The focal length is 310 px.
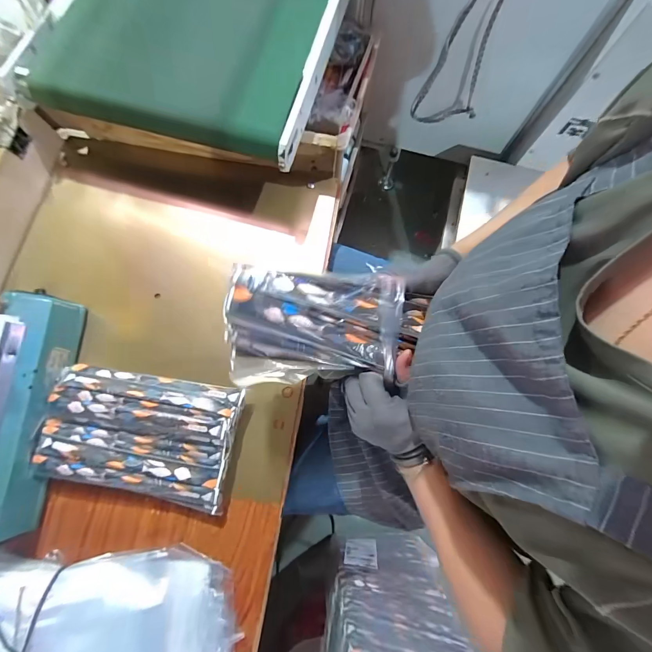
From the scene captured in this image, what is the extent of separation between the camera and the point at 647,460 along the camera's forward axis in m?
0.148

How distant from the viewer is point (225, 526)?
422mm

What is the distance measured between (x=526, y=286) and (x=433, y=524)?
9.79 inches

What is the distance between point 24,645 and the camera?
0.339 m

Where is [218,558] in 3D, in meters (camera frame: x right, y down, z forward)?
(-0.140, 0.304, 0.406)

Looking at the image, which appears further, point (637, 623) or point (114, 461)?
point (114, 461)

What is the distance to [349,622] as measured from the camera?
0.522 m

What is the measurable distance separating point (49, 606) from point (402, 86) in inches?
46.77

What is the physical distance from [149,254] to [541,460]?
2.043ft

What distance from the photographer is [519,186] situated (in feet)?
2.761

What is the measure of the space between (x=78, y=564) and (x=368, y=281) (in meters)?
0.497

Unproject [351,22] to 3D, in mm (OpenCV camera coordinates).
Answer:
(53, -627, 641)

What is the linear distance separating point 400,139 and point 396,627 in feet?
3.937

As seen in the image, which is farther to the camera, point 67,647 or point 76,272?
point 76,272

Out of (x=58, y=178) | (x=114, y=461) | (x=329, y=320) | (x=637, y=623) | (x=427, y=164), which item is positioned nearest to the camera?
(x=637, y=623)

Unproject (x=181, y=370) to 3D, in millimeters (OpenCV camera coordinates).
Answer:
(-280, 87, 603)

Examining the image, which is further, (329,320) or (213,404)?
(213,404)

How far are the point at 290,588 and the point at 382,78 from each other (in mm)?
1528

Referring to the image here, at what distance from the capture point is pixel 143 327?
58.7 centimetres

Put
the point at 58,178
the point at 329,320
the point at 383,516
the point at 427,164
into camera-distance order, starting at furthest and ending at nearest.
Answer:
the point at 427,164 > the point at 58,178 > the point at 383,516 > the point at 329,320

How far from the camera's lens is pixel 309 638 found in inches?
27.96

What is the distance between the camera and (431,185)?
42.11 inches

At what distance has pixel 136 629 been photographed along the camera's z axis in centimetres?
36.0
